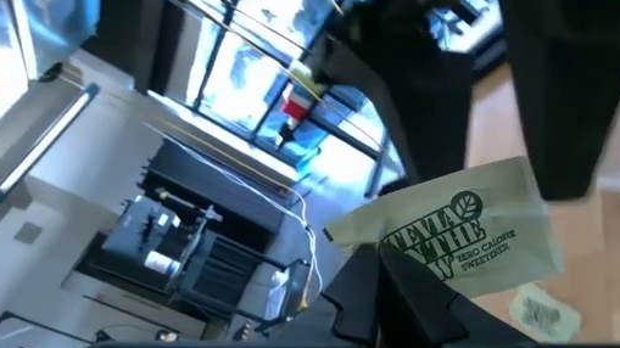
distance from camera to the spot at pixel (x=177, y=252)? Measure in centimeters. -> About 286 centimeters
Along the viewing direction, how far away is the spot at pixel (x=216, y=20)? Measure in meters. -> About 3.56 meters
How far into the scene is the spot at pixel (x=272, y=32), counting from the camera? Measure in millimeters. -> About 3567 millimeters
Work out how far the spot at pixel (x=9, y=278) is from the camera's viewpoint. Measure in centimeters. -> About 369 centimeters
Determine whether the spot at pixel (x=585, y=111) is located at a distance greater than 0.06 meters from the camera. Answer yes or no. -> Yes
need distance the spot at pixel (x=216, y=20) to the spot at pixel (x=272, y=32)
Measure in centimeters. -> About 49 centimeters
